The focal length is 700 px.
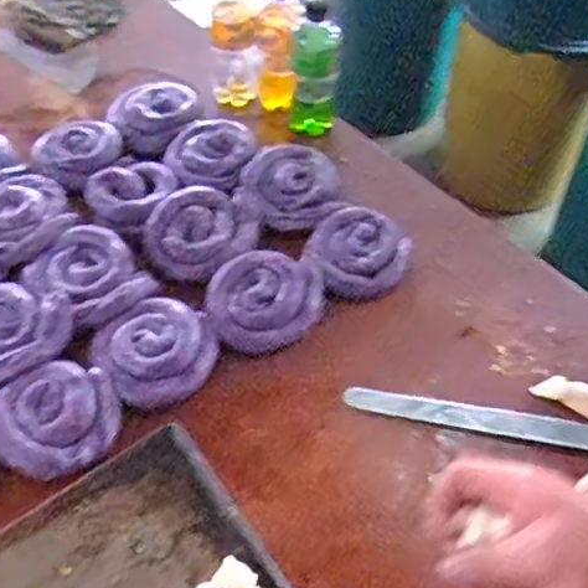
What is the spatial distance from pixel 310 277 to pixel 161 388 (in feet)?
0.609

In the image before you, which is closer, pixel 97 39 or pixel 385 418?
pixel 385 418

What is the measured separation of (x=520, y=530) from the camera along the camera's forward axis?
0.428 metres

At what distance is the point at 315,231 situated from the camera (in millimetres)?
767

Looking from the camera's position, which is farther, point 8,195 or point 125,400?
point 8,195

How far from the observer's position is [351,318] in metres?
0.727

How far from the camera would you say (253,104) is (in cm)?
94.6

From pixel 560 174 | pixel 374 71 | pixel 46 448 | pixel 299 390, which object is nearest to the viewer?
pixel 46 448

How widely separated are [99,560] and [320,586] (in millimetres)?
176

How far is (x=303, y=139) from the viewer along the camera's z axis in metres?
0.915

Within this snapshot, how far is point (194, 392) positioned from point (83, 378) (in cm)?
10.1

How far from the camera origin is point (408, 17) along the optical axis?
6.394ft

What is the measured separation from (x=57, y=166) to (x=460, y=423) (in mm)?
543

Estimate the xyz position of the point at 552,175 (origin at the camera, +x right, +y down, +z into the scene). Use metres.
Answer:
(0.683, -0.313, 1.858)

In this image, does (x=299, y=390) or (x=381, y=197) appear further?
(x=381, y=197)

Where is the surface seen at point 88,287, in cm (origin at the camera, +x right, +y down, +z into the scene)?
(-21.1, -0.7, 71.8)

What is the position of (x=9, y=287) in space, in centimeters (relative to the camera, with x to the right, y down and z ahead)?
(-28.7, -0.7, 70.5)

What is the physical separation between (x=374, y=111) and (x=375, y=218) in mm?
1671

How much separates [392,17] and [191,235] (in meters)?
1.477

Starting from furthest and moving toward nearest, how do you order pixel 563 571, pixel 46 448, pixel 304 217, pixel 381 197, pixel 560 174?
pixel 560 174, pixel 381 197, pixel 304 217, pixel 46 448, pixel 563 571

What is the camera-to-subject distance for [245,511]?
23.23 inches

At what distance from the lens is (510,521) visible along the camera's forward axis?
1.415 ft

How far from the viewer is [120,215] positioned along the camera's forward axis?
0.793 meters
